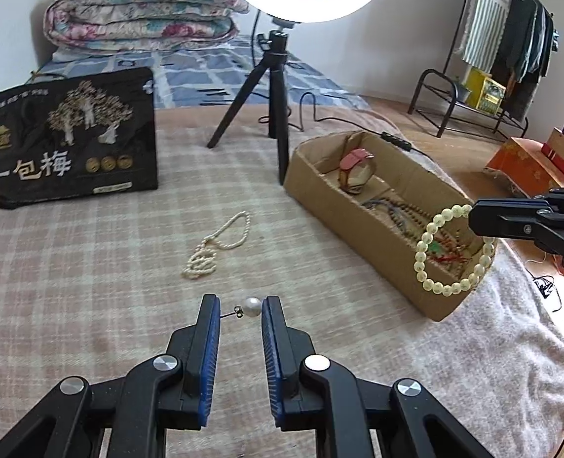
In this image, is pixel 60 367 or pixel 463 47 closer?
pixel 60 367

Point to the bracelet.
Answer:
(452, 251)

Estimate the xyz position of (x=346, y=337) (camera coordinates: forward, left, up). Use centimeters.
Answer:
(26.3, -6.1, -9.8)

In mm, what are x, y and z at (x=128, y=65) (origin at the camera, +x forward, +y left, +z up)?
(747, 452, 506)

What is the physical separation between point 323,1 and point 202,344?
1.268ft

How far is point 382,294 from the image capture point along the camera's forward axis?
1.008ft

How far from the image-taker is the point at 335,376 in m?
0.08

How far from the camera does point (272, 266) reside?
306mm

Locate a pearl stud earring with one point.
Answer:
[250, 306]

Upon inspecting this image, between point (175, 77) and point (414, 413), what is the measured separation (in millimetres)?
851

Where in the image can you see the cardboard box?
(330,200)

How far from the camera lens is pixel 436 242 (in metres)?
0.37

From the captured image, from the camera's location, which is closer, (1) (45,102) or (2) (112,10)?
(1) (45,102)

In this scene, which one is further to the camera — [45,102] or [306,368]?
[45,102]

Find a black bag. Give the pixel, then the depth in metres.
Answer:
(65,143), 0.269 metres

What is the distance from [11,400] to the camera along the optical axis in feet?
0.45

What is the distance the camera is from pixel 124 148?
0.30 m

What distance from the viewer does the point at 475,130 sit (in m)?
2.24

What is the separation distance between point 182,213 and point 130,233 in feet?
0.21

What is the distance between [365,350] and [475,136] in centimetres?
253.4

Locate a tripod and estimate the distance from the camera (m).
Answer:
[276, 108], 0.379 m

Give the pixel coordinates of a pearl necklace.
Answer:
(215,246)

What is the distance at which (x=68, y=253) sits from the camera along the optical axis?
0.25m
